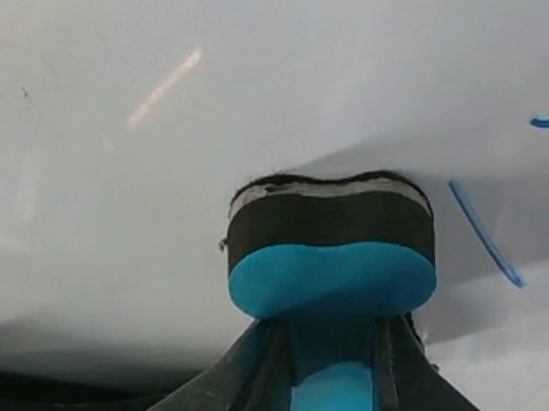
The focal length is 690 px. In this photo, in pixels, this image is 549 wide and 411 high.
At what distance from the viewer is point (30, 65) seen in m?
0.117

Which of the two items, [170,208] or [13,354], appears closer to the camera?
[170,208]

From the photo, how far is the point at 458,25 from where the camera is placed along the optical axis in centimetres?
10.4

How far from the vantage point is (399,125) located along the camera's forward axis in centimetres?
12.0

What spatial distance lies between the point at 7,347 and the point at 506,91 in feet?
0.433

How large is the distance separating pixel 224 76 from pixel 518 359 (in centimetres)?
12.6

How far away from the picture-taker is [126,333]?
0.566 ft

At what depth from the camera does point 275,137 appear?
0.125 metres

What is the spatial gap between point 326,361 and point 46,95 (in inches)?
2.53

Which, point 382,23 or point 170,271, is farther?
point 170,271

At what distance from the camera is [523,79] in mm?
111

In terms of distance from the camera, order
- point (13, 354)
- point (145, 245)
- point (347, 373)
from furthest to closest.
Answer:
point (13, 354), point (145, 245), point (347, 373)

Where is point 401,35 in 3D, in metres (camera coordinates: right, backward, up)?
(0.020, -0.107, 0.027)

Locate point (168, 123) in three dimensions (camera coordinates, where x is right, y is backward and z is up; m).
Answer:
(-0.018, -0.123, 0.014)

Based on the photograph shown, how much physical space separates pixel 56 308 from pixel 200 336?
1.35 inches

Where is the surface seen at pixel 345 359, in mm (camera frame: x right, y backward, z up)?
(11, -108, -24)

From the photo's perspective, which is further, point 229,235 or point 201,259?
point 201,259

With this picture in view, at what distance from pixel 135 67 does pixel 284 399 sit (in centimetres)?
5.8

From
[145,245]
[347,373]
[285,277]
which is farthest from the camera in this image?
[145,245]

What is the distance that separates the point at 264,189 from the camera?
130mm

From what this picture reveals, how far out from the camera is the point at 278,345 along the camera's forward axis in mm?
119

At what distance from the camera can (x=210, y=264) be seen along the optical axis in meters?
0.152

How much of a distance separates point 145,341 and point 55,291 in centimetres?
2.8
